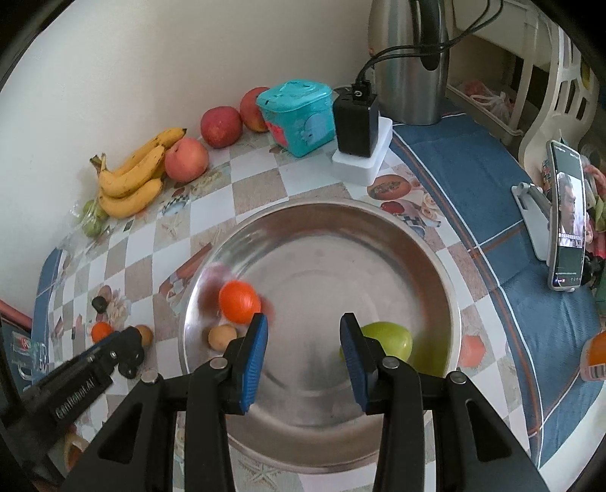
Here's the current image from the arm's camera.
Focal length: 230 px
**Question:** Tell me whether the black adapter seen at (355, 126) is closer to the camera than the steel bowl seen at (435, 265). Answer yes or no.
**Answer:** no

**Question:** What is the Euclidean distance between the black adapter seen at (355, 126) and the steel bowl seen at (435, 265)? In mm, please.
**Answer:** Just about 149 mm.

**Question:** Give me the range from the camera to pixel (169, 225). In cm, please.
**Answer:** Close to 29.1 cm.

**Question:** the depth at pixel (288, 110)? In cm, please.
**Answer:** Looks like 22.4 cm.

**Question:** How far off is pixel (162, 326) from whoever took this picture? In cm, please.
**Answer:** It's about 22.8 cm away.

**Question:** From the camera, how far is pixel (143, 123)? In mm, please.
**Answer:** 321 mm, roughly.

